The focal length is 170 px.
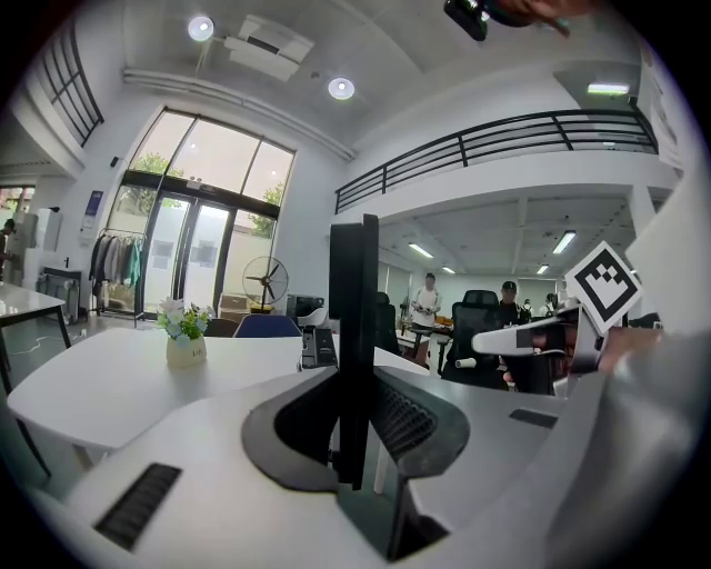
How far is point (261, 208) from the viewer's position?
324.8 cm

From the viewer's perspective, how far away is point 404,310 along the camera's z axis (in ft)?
19.341

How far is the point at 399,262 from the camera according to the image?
5984 millimetres

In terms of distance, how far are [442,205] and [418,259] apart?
396.3 cm

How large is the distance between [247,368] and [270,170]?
4.466 meters

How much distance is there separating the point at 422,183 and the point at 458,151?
0.811 metres

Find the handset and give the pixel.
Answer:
(353, 332)

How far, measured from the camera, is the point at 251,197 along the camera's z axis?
308.3 centimetres

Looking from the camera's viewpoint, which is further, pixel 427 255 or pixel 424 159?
pixel 427 255

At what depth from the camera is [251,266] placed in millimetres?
2429

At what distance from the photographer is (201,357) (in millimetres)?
381

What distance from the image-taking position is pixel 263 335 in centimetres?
84.3

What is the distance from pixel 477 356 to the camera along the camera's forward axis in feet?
4.001

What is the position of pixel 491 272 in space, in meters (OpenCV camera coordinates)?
(4.781, -0.410, 4.735)

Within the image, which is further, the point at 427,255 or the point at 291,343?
the point at 427,255

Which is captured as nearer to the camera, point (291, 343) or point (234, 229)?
point (291, 343)

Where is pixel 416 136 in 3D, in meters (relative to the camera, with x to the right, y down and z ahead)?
(1.305, -2.996, 2.593)

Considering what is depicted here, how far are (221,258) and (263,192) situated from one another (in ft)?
5.713
